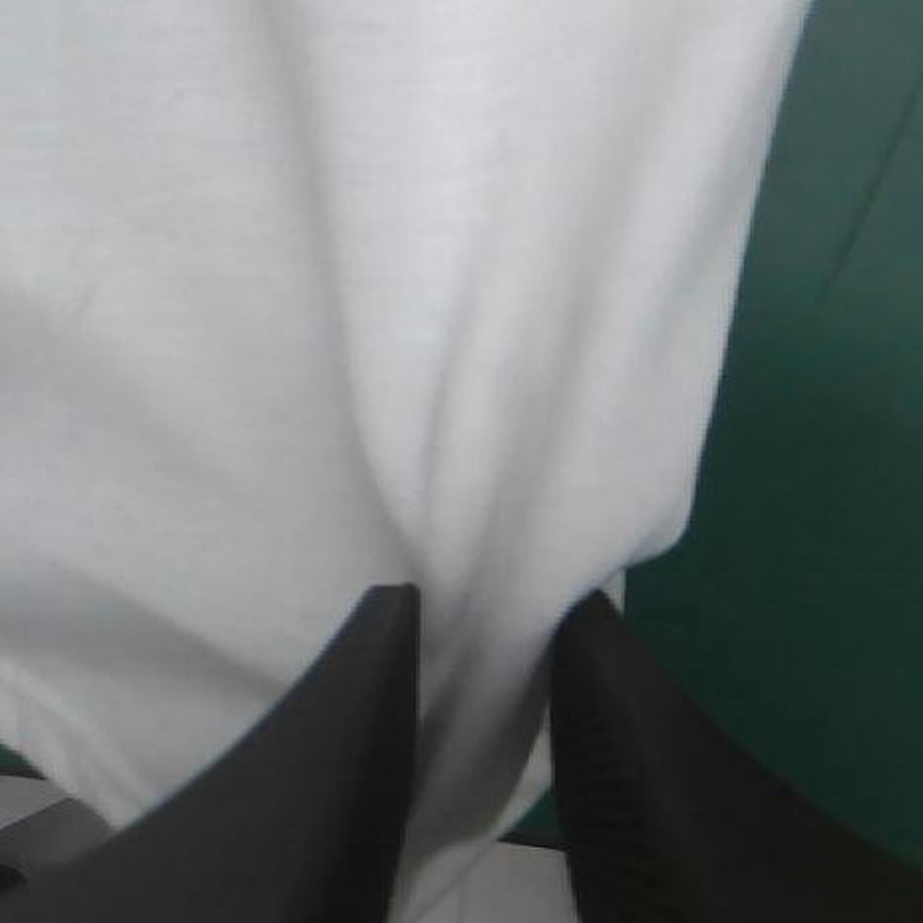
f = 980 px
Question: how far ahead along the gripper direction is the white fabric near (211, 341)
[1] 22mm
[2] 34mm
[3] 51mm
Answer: [3]

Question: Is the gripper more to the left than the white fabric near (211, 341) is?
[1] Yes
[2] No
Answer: [2]

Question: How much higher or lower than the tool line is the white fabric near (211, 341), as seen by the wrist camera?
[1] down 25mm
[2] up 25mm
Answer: [2]

